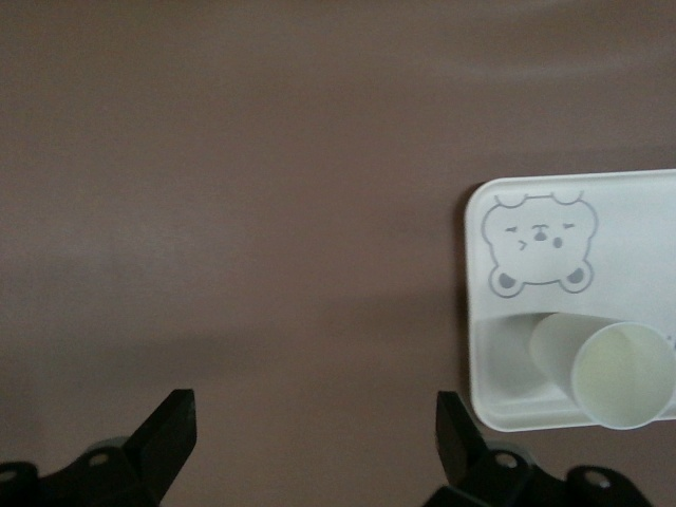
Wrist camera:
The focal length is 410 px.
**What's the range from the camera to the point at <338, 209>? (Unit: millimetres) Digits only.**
352

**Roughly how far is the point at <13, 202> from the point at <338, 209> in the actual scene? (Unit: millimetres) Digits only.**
276

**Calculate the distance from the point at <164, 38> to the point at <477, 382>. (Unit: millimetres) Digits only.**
400

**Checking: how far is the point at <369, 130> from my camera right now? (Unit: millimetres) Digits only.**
349

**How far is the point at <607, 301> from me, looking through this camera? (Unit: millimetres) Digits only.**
363

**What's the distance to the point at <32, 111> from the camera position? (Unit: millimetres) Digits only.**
340

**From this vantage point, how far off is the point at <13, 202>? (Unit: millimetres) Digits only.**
345

